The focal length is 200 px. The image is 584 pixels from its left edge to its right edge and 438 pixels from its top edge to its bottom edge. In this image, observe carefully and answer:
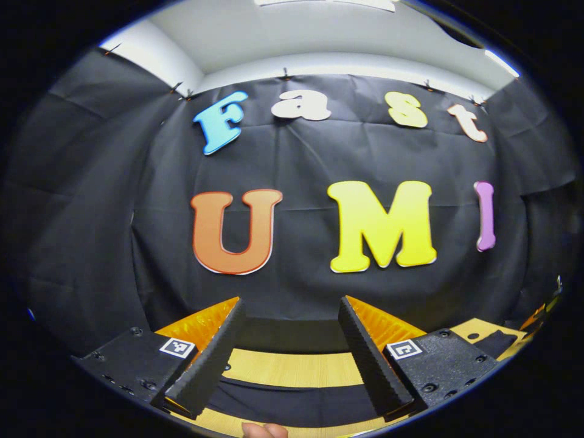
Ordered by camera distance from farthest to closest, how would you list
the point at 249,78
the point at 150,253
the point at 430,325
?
the point at 249,78 → the point at 150,253 → the point at 430,325

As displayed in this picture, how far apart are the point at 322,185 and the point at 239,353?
26.23 inches

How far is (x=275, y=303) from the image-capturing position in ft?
1.64

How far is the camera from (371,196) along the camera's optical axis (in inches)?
20.72

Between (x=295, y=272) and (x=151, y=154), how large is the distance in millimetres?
742

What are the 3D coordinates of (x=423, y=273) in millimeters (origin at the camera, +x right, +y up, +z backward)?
(384, -180, -456)

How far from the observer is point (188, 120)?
25.33 inches

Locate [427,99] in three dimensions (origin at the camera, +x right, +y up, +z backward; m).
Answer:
(0.637, 0.654, -0.583)

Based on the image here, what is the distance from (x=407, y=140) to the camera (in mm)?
559

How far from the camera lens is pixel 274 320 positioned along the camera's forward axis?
49.0cm

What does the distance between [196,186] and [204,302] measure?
1.414ft

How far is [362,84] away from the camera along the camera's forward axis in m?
0.64

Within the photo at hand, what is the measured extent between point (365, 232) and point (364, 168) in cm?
22.4

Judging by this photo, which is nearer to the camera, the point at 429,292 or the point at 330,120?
the point at 429,292

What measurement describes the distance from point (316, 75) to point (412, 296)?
1.04 metres

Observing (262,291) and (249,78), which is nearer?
(262,291)

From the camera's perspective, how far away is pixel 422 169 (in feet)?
1.71

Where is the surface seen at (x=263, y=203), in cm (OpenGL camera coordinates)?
(-8.3, 5.2, -56.6)

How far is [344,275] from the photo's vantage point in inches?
19.34

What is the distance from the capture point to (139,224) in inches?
21.66

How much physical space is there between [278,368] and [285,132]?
2.801 ft

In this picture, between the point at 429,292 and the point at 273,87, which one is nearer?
the point at 429,292

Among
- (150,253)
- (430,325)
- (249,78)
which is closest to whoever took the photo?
(430,325)
